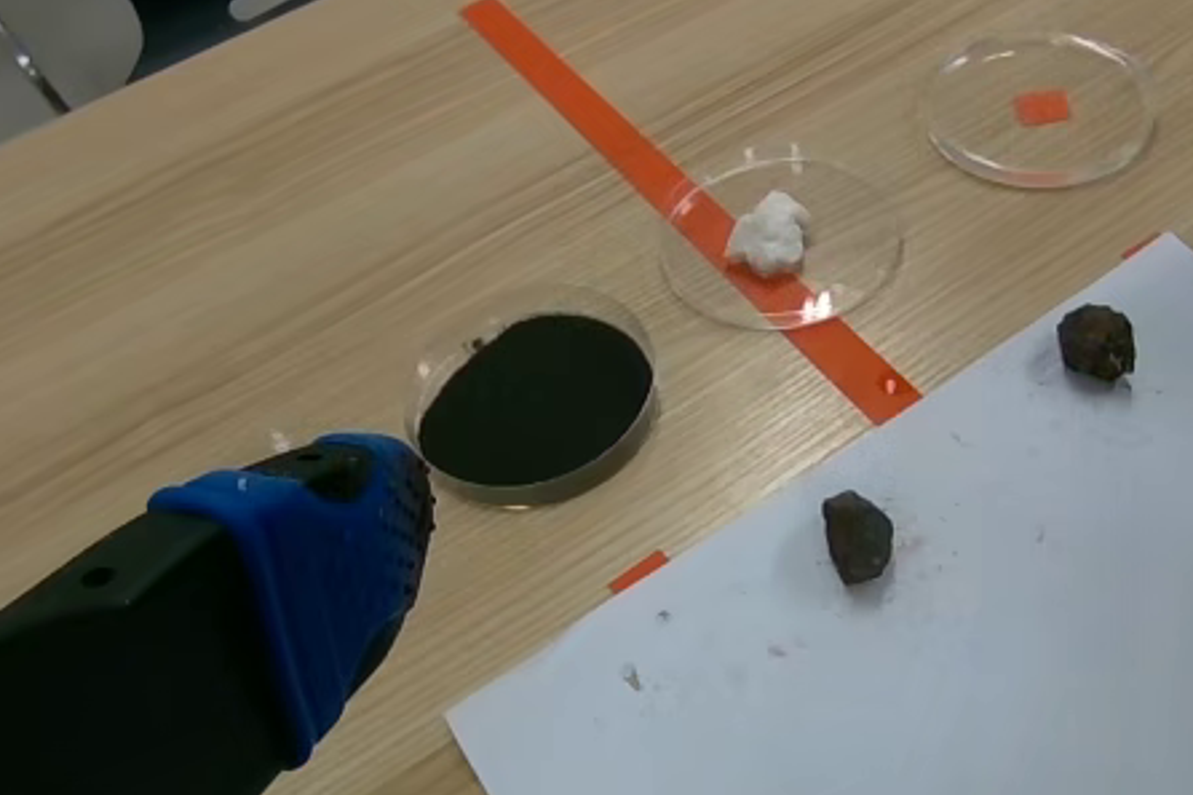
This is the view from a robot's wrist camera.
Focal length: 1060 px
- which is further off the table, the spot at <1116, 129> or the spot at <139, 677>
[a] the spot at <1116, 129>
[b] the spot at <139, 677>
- [b] the spot at <139, 677>
